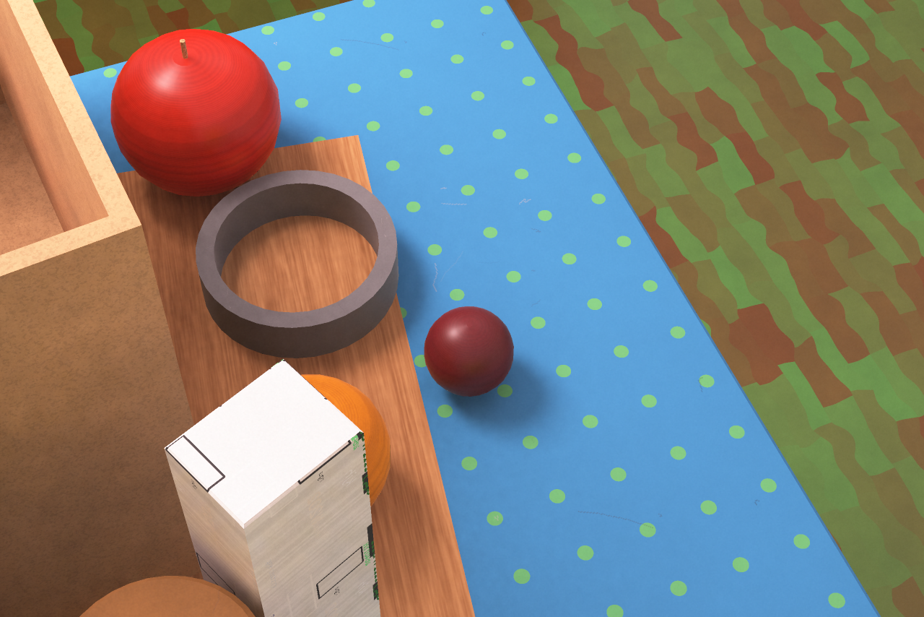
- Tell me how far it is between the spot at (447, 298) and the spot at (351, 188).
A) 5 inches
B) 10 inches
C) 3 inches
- C) 3 inches
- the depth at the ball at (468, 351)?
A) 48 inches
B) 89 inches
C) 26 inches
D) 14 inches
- C) 26 inches
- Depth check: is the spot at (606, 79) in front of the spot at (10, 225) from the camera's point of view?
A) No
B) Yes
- A) No
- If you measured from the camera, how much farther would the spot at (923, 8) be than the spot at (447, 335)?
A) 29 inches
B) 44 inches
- B) 44 inches
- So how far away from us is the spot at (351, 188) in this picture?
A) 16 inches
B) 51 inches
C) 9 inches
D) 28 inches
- D) 28 inches
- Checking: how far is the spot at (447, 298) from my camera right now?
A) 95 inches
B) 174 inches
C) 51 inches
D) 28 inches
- D) 28 inches
